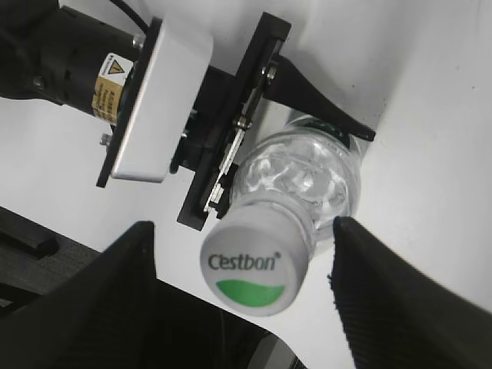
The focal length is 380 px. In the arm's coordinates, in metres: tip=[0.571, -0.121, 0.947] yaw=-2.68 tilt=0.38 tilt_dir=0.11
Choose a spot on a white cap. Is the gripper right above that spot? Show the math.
White cap: at (254, 257)
Where the gripper would land: (244, 249)
Gap right in the picture ≈ 0.007 m
Gap up in the picture ≈ 0.004 m
Picture right, in the arm's axes = (cos(yaw), sin(yaw)) = (cos(-2.68), sin(-2.68)) = (-0.895, -0.445)
Picture up, in the arm's axes = (-sin(yaw), cos(yaw)) = (0.445, -0.895)
Move = gap right * picture right + gap up * picture up = 0.007 * (-0.895, -0.445) + 0.004 * (0.445, -0.895) = (-0.004, -0.007) m
Target = tip + move = (0.571, -0.121) + (-0.004, -0.007) = (0.567, -0.128) m
Length of the move = sqrt((-0.004)^2 + (-0.007)^2) = 0.008 m
Lined up (within 0.02 m)? 0.008 < 0.02, so yes
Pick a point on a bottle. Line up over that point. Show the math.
Bottle: at (297, 181)
Where the gripper would land: (244, 249)
Gap right in the picture ≈ 0.009 m
Gap up in the picture ≈ 0.012 m
Picture right, in the arm's axes = (cos(yaw), sin(yaw)) = (cos(-2.68), sin(-2.68)) = (-0.895, -0.445)
Picture up, in the arm's axes = (-sin(yaw), cos(yaw)) = (0.445, -0.895)
Move = gap right * picture right + gap up * picture up = 0.009 * (-0.895, -0.445) + 0.012 * (0.445, -0.895) = (-0.003, -0.015) m
Target = tip + move = (0.571, -0.121) + (-0.003, -0.015) = (0.568, -0.136) m
Length of the move = sqrt((-0.003)^2 + (-0.015)^2) = 0.015 m
Lined up already (within 0.02 m)? 0.015 < 0.02, so yes
